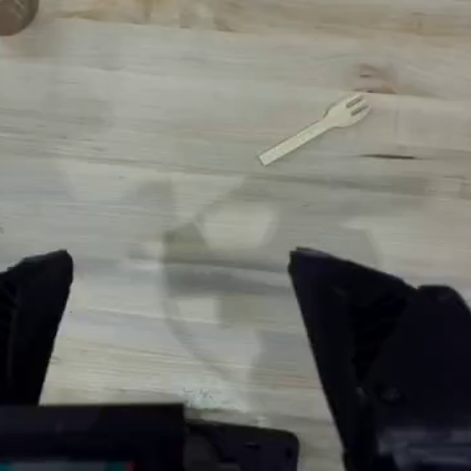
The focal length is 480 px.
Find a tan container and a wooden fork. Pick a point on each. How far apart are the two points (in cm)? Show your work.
Tan container: at (4, 25), depth ~ 44.8 cm
Wooden fork: at (347, 111), depth ~ 45.3 cm
Offset across the image ~ 33.3 cm
Depth offset = 45.3 - 44.8 = 0.5 cm
Distance = sqrt(offset across the image**2 + depth offset**2) = sqrt(33.3**2 + 0.5**2) = 33.3 cm
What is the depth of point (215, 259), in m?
0.471
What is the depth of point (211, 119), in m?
0.463
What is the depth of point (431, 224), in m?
0.458
